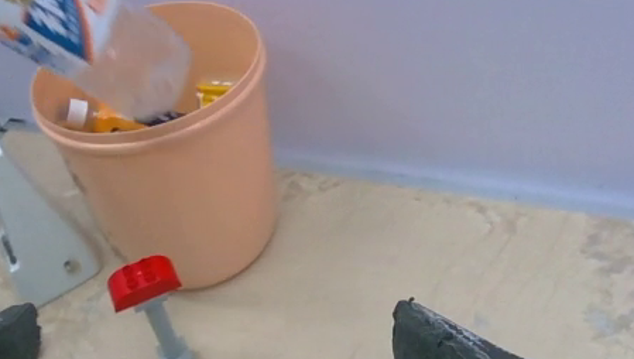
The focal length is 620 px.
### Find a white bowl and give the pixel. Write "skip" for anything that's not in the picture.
skip

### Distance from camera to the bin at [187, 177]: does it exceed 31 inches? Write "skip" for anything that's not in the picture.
no

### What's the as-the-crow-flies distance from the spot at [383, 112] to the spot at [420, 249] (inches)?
6.8 inches

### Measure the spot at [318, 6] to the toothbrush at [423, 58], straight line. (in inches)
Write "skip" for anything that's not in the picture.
skip

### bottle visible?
yes

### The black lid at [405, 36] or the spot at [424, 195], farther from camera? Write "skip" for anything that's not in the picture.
skip

